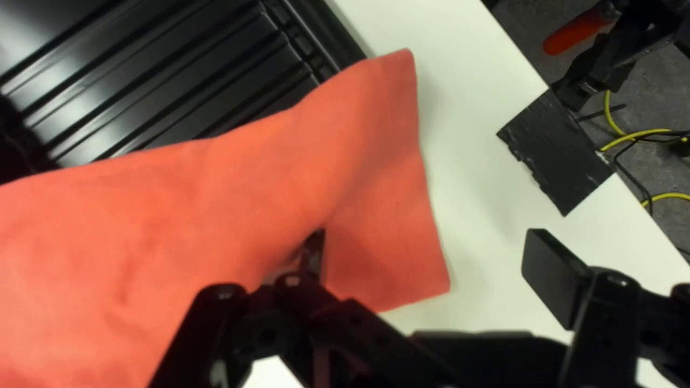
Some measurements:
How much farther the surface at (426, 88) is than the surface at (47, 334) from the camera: 0.038 metres.
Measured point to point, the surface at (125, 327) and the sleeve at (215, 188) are 0.061 metres apart.
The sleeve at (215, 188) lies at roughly 0.159 metres from the camera.
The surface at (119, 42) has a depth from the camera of 0.176 metres.
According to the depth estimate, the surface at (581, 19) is 0.341 metres from the camera.
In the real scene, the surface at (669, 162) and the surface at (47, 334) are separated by 1.287 metres, point to point.
